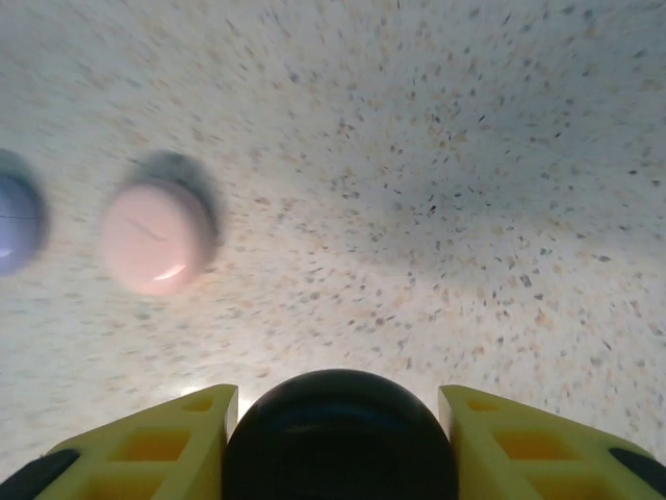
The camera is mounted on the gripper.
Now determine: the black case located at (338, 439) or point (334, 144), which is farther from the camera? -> point (334, 144)
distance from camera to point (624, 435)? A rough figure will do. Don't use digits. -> fifteen centimetres
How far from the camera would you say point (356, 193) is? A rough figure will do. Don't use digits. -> sixteen centimetres
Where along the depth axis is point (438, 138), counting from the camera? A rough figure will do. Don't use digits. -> sixteen centimetres
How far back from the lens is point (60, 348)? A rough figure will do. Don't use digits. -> twenty centimetres
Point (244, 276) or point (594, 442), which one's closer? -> point (594, 442)
